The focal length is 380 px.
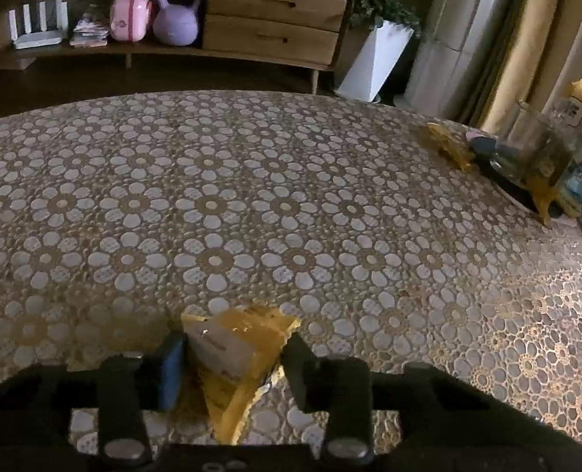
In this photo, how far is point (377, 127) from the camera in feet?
1.20

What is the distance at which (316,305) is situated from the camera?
20.1 centimetres

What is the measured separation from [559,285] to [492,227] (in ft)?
0.28

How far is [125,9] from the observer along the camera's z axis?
1.09m

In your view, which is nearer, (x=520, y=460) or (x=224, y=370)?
(x=520, y=460)

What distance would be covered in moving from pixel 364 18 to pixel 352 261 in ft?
4.28

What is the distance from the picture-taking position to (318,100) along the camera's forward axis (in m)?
0.38

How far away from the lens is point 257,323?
13.9 cm

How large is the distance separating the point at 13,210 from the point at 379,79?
1540 millimetres

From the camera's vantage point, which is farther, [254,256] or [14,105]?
[14,105]

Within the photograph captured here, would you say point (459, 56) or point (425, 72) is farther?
point (425, 72)

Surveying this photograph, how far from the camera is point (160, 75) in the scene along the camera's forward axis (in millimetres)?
1339

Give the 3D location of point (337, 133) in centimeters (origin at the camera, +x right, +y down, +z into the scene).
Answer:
(4.4, -9.4, 33.8)

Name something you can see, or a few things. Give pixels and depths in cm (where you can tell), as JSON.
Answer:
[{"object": "sideboard", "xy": [273, 3], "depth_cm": 116.0}, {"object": "yellow snack packet", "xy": [241, 358], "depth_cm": 12.9}, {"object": "lace-covered table", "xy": [195, 191]}]

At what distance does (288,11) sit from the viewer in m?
1.19

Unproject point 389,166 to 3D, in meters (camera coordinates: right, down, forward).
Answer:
(0.087, -0.061, 0.319)

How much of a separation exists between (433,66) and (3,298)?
1644 millimetres

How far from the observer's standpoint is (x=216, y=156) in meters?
0.27
